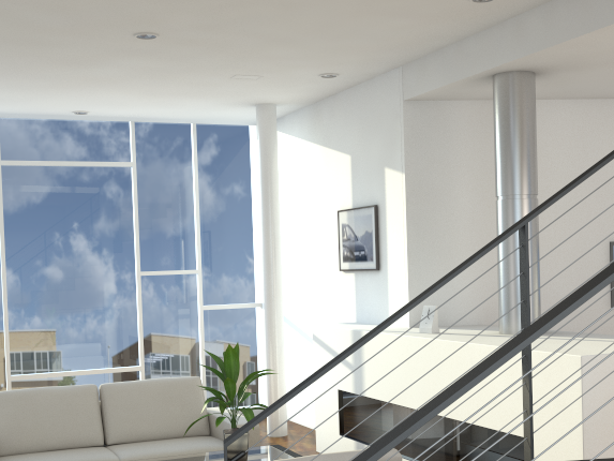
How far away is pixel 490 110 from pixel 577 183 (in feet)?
11.7

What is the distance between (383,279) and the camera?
598cm

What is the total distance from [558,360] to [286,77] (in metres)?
2.84

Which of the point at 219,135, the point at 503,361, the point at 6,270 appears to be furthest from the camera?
the point at 219,135

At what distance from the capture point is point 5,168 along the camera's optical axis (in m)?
7.21

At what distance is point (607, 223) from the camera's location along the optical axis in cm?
584

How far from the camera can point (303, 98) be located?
22.1 ft

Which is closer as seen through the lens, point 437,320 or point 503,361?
point 503,361

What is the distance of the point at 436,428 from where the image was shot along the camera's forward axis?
482cm

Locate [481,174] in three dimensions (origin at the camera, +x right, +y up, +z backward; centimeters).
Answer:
(106, 34, -576)

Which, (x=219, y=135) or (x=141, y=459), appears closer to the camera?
(x=141, y=459)

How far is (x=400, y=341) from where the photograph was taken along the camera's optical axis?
5.13 m

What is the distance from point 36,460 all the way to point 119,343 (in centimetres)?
241

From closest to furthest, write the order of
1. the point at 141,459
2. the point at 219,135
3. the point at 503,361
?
the point at 503,361
the point at 141,459
the point at 219,135

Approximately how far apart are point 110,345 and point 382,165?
2805 millimetres

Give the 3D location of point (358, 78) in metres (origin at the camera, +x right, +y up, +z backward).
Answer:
(0.33, 0.95, -6.08)

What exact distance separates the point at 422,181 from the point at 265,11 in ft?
5.61

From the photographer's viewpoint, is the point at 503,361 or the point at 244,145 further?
the point at 244,145

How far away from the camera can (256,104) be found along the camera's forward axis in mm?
6933

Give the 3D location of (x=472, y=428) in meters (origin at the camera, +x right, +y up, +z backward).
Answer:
(0.79, -0.95, -4.48)

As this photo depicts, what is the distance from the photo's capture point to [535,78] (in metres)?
4.99

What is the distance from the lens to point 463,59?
200 inches

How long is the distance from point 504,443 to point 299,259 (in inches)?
129
